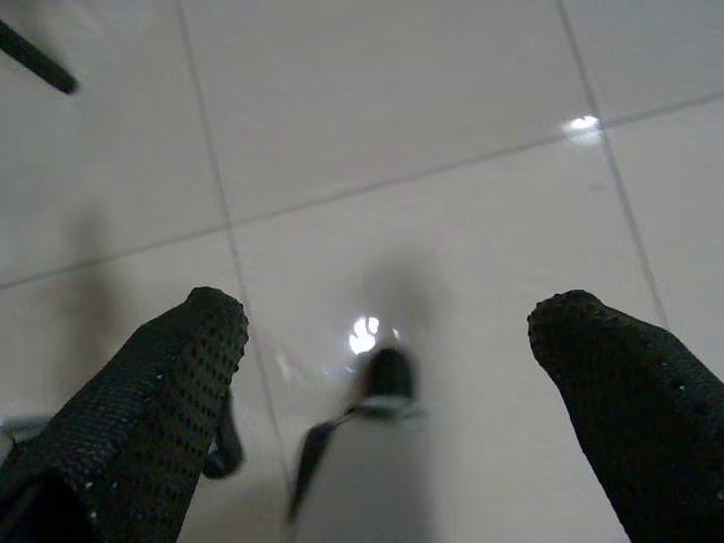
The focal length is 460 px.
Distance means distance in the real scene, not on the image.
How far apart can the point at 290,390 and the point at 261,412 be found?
49mm

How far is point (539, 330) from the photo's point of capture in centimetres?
9.9

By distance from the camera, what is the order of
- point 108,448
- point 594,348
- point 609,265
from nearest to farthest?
1. point 108,448
2. point 594,348
3. point 609,265

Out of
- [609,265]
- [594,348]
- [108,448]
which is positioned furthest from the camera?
[609,265]

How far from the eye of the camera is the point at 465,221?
2.065ft

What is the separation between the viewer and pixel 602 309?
0.091m

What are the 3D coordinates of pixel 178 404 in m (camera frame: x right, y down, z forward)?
(-0.028, 0.021, 0.071)

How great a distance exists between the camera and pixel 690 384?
6.4 cm

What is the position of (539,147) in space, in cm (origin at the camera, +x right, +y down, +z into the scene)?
(24.9, -16.6, 63.0)

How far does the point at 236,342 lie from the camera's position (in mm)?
97

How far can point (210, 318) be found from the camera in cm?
8.4

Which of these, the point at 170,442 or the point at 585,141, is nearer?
the point at 170,442

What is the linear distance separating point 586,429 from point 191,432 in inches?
2.77

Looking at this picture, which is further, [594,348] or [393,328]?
[393,328]

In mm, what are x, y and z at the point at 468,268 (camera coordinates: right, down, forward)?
(149, 2, 623)

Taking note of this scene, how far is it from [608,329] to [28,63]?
2.877ft

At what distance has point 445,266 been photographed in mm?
625

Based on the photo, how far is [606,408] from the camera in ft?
0.255

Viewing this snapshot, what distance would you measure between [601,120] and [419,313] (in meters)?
0.369

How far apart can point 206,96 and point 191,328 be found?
68.7 cm

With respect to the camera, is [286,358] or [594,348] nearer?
[594,348]

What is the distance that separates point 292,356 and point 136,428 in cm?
58.6

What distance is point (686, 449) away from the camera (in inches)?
2.41
